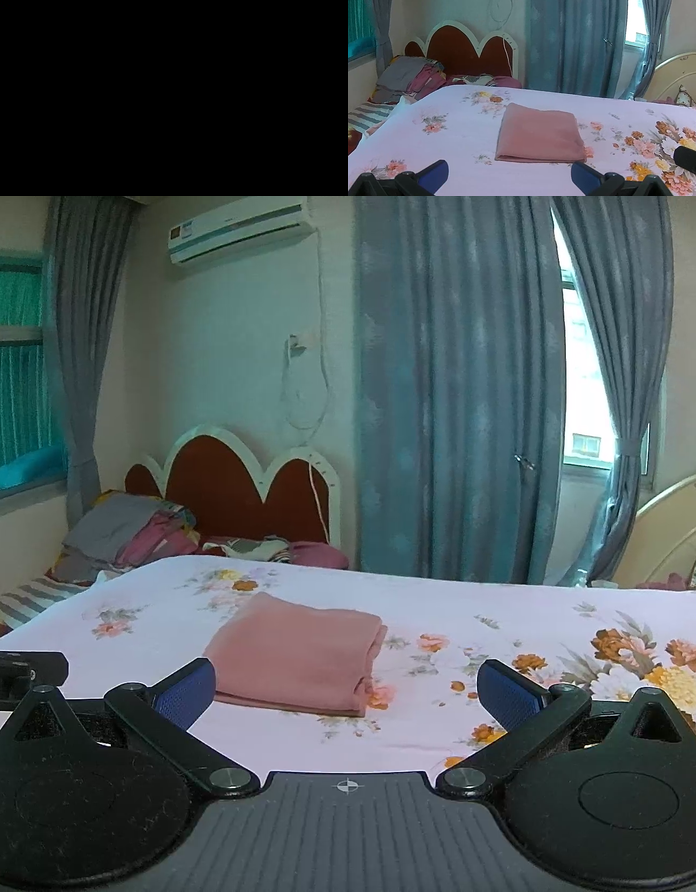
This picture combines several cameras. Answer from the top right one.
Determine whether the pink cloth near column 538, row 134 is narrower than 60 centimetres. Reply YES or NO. YES.
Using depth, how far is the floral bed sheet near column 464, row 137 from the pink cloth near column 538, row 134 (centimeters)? 23.0 centimetres.
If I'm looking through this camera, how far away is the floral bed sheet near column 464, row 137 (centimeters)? 58.1 centimetres.
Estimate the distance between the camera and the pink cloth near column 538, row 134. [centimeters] 55.9 centimetres.
